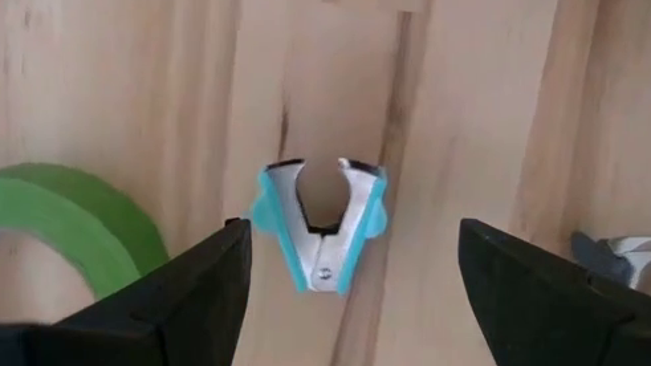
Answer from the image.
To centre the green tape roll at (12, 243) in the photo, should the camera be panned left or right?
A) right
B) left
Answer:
B)
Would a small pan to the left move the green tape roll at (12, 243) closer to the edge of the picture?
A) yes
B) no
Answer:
B)
